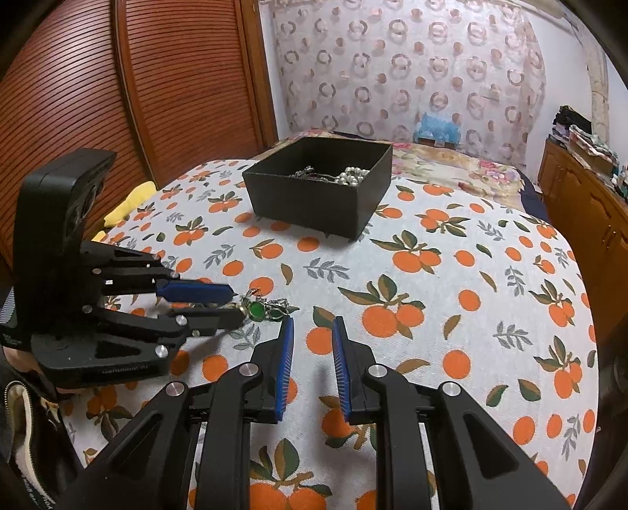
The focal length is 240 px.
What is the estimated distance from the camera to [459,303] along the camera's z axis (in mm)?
161

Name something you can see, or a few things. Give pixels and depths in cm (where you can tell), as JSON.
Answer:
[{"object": "yellow cloth", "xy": [129, 204], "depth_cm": 54.3}, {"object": "slatted wooden door", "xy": [137, 86]}, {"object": "patterned curtain", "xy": [412, 67]}]

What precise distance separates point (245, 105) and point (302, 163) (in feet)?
3.693

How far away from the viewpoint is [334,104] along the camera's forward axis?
1799mm

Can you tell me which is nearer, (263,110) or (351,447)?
(351,447)

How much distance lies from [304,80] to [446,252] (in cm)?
225.1

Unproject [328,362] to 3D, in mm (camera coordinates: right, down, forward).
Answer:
(10, 62, 146)

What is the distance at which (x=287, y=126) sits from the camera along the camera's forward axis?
2137mm

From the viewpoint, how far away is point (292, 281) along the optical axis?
19.9 centimetres

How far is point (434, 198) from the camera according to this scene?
10.36 inches

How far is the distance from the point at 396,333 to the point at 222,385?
0.397ft

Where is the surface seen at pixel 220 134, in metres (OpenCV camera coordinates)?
(-0.460, -0.649, 1.016)

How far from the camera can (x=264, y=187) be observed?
0.233 meters

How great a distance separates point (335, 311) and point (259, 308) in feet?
0.186

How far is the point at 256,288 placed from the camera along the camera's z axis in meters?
0.196

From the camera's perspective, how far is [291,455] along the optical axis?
0.345 feet

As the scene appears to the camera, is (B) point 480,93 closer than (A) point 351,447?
No

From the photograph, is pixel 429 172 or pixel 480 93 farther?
pixel 480 93
